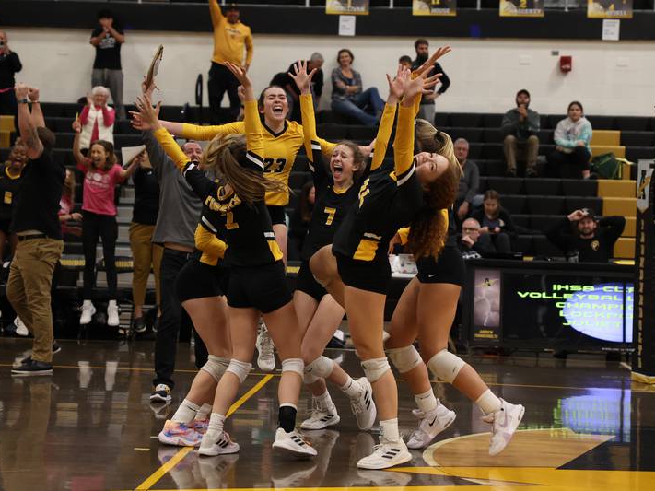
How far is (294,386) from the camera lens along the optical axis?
237 inches

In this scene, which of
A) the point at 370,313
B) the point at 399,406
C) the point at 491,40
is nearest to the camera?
the point at 370,313

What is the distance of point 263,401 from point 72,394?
4.98 ft

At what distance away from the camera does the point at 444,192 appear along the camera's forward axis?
235 inches

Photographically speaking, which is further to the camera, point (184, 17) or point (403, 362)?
point (184, 17)

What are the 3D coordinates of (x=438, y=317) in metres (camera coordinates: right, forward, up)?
(0.69, 6.26, -0.45)

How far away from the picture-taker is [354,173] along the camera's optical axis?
6826 mm

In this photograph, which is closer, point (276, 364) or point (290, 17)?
point (276, 364)

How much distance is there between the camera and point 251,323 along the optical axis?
19.9ft

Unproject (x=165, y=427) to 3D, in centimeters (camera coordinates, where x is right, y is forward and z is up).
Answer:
(-101, 629, -114)

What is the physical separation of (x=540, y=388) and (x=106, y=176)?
18.6 feet

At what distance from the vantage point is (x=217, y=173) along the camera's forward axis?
6.28 m

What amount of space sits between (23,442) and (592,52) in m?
14.4

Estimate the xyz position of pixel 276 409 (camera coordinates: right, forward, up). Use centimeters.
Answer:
(-38, 763, -124)

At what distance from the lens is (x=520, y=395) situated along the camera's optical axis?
28.4ft

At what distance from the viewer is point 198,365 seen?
857 centimetres

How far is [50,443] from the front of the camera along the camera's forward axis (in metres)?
6.25

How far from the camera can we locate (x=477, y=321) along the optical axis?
37.2 feet

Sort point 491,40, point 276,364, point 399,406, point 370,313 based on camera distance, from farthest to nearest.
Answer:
1. point 491,40
2. point 276,364
3. point 399,406
4. point 370,313

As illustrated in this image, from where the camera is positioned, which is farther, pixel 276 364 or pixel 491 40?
pixel 491 40

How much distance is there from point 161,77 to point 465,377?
44.7 feet

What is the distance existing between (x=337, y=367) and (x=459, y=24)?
12526 millimetres

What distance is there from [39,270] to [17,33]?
1112 cm
